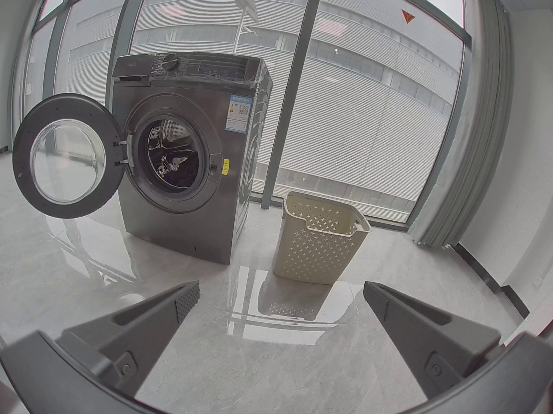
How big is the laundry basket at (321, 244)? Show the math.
Real size ≈ 41.6 cm
Opposite edges: (315, 283), (330, 199)
Size in pixels = √((330 − 315)² + (283 − 199)²) = 85 px
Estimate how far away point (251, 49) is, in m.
1.015
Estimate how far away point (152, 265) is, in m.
0.654
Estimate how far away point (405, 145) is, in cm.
123.7
